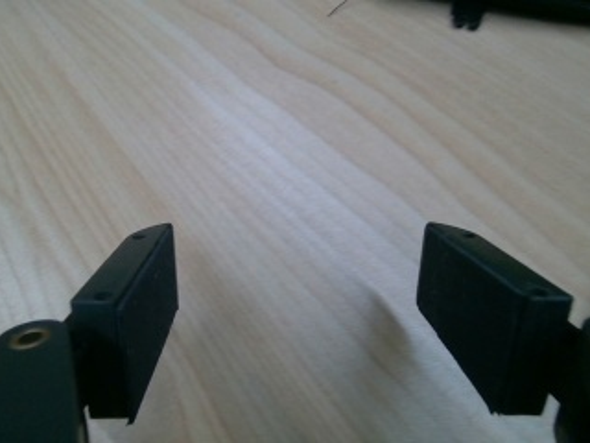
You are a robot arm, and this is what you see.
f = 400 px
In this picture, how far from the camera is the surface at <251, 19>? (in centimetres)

Approximately 17 centimeters.

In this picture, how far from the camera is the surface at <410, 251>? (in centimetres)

Approximately 13 centimeters.

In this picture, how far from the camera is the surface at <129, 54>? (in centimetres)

Approximately 16 centimeters.

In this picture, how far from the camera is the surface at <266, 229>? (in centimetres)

Approximately 13 centimeters.

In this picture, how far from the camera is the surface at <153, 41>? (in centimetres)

Approximately 16 centimeters.

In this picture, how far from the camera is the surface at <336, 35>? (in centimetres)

Approximately 17 centimeters.

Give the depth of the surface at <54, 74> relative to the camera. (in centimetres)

Approximately 15 centimeters.

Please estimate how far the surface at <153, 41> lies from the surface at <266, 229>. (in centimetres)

Approximately 10 centimeters.

